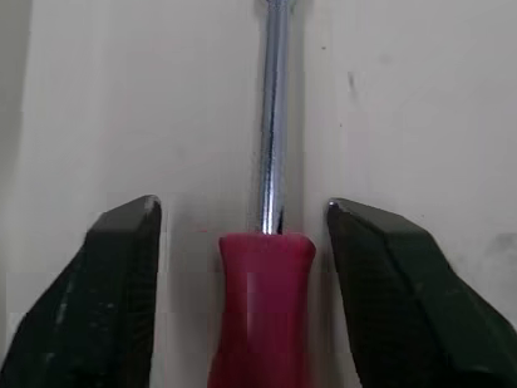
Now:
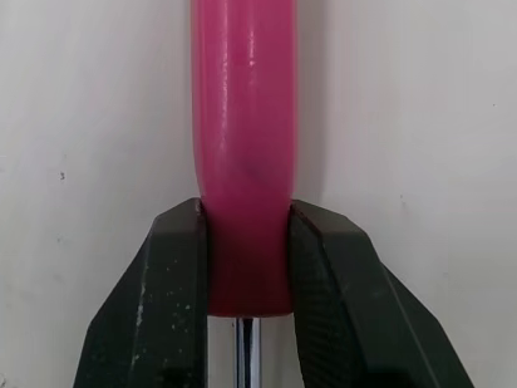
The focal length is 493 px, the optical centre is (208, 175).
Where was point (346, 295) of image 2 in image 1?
on the gripper
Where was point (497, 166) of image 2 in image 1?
out of view
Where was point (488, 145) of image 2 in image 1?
out of view
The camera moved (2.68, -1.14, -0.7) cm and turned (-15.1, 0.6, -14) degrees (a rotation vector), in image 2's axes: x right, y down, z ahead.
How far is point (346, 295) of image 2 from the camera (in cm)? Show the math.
Same point in image 1: it moves with the camera, so can't triangulate
Depth by eye ≈ 6.6 cm
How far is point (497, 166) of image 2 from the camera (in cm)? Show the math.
Same point in image 1: out of view, so can't triangulate
Depth by eye ≈ 10.0 cm
